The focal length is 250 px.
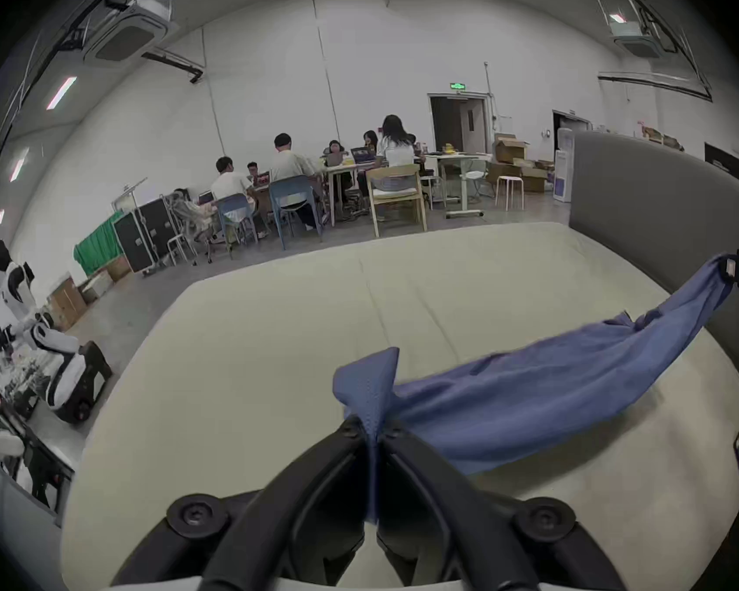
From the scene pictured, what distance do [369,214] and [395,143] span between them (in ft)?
4.652

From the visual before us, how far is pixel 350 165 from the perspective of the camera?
9.738 feet

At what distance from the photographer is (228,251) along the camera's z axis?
3274 millimetres

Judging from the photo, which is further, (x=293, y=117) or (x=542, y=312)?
(x=293, y=117)

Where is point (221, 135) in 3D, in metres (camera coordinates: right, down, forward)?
(-3.306, -3.653, 4.201)

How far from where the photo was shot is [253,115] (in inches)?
162.54

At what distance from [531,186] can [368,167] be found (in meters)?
3.638

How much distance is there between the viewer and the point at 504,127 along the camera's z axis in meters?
4.733

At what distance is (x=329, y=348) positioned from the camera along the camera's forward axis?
1.784 ft

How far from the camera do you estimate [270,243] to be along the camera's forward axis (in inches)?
124.07

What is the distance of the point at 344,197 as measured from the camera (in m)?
4.090

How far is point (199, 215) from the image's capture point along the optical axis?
9.176 ft

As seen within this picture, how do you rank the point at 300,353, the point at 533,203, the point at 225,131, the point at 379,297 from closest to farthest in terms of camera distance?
the point at 300,353, the point at 379,297, the point at 533,203, the point at 225,131

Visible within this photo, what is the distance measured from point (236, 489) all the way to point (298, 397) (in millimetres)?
211

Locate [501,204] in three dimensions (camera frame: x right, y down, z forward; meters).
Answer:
(2.020, -1.423, 3.339)

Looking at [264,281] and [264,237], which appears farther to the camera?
[264,237]

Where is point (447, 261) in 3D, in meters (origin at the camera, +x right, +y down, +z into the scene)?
(0.264, -0.118, 0.811)

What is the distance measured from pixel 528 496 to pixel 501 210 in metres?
3.595

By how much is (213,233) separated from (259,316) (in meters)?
3.213

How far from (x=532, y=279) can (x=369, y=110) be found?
547.5 cm

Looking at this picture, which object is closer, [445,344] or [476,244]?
[445,344]

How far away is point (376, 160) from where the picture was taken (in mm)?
2453

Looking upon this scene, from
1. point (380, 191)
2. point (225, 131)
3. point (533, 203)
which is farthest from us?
point (225, 131)
